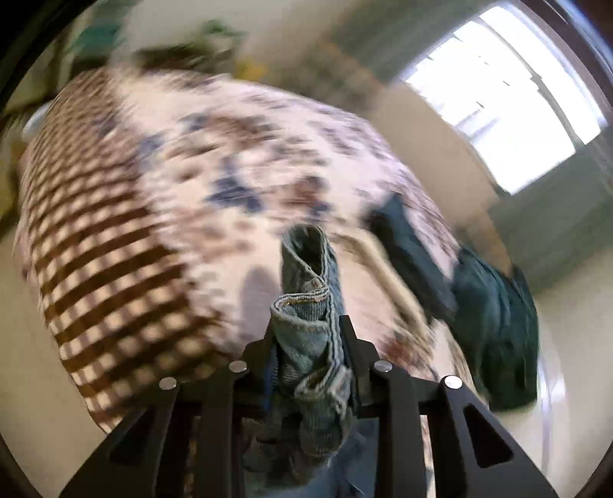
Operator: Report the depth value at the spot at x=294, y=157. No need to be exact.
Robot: ~0.55 metres
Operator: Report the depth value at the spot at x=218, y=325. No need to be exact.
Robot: ~0.25 metres
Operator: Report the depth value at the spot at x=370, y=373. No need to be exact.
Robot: ~0.08 metres
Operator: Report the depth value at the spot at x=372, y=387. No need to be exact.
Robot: ~0.07 metres
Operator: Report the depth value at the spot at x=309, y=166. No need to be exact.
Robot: ~0.57 metres
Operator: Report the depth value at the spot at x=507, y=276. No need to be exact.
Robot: ~1.05 metres
